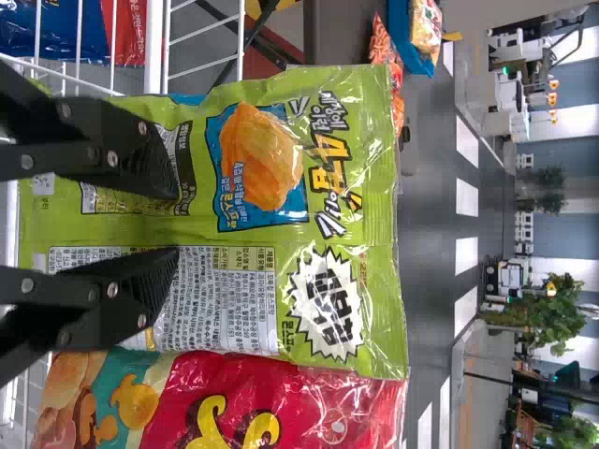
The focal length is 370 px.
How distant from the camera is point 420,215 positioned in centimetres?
399.4

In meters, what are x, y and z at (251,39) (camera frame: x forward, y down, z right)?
(1.119, -0.559, -0.160)

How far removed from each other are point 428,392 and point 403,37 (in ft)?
13.576

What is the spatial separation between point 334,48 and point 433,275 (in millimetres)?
3945

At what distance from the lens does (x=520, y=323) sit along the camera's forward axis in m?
6.581

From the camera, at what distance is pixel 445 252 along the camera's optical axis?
483.0 centimetres

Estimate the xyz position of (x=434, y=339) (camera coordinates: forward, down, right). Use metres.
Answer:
(4.420, 1.410, 1.576)

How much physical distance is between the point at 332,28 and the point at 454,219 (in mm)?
4806

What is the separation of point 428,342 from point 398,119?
3762 millimetres

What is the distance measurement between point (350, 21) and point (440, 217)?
4040mm

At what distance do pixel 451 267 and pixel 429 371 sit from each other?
4.865ft

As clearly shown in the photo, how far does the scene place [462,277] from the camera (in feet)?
18.356

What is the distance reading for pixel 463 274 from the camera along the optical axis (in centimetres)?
559.6

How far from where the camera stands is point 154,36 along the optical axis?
294 millimetres

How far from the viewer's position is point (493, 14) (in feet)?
5.319

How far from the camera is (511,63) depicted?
6.884m

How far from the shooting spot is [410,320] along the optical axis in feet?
12.195

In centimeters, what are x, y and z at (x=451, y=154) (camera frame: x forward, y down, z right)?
(512.4, -94.5, 206.0)
